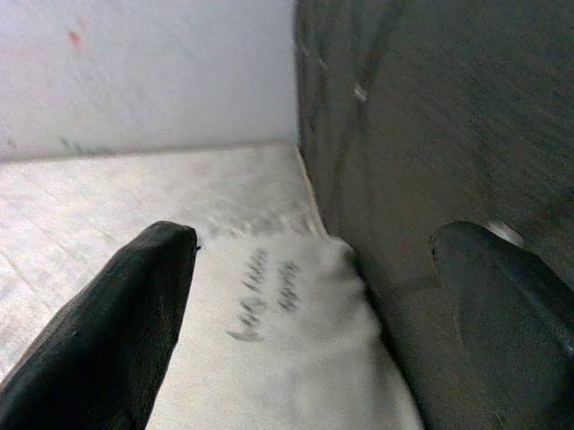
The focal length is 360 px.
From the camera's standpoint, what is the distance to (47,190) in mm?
1082

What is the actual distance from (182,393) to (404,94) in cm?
32.9

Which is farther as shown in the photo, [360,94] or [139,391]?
[360,94]

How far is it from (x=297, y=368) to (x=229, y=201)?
0.677m

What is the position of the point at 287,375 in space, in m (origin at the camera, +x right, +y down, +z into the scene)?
(0.000, 0.147, 0.329)

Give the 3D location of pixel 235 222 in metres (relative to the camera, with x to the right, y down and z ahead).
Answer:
(-0.124, 0.026, 0.876)

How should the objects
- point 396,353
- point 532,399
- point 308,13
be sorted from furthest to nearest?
point 308,13
point 396,353
point 532,399

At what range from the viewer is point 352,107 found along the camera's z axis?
508 mm

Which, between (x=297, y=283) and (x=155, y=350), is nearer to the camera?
(x=155, y=350)

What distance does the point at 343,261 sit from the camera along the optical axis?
1.678 feet

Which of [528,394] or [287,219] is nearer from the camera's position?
[528,394]

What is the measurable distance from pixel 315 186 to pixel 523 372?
859mm

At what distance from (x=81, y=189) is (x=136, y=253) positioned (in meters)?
1.154

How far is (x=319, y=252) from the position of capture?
1.691 ft

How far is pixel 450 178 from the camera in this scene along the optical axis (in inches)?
9.91

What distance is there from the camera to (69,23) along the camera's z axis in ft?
3.674

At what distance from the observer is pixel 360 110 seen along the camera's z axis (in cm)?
46.3

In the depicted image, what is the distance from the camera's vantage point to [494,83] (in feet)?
0.663

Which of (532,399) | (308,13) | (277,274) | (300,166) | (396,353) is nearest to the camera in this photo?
(532,399)

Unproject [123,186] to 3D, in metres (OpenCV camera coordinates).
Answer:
(-0.482, -0.073, 1.078)

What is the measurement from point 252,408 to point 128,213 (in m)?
0.750

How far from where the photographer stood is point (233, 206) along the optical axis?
944 millimetres

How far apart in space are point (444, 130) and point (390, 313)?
221 millimetres
